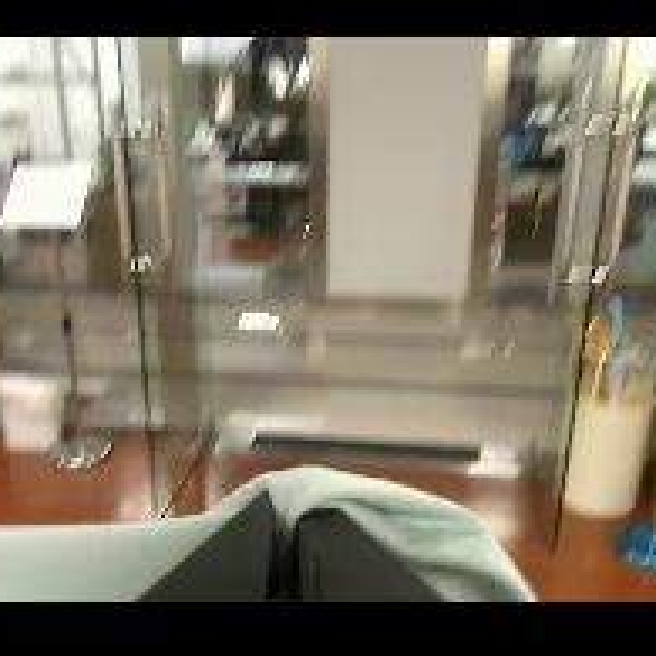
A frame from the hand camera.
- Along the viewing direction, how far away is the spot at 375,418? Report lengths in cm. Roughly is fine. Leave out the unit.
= 158
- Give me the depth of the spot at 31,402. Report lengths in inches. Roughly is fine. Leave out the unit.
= 61
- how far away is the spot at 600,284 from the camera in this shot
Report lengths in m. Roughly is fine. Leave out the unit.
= 1.35
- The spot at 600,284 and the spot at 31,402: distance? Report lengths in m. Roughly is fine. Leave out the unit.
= 1.12
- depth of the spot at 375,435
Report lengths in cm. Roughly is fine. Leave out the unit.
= 158
